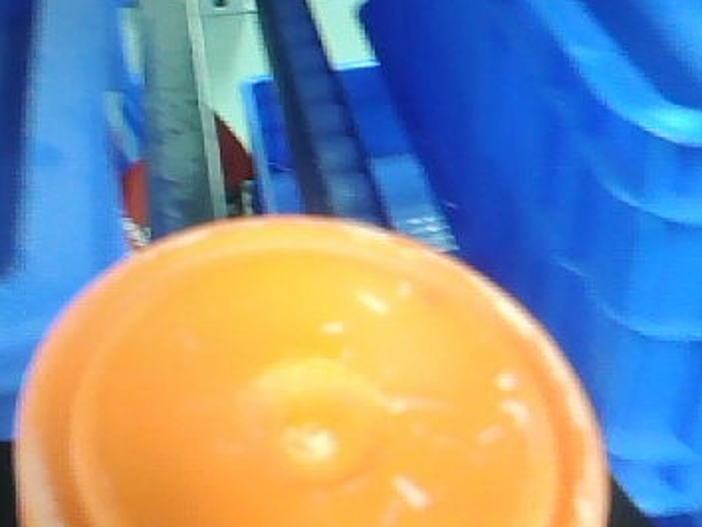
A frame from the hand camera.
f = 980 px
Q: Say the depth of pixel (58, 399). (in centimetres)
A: 8.0 centimetres
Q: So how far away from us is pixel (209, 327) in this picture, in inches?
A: 3.3 inches
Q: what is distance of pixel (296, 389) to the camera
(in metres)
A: 0.082 metres
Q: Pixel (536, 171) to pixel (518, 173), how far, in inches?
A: 0.8 inches
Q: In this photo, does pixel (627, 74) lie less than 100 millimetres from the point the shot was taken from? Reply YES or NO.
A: NO
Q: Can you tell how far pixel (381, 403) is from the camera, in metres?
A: 0.083 metres
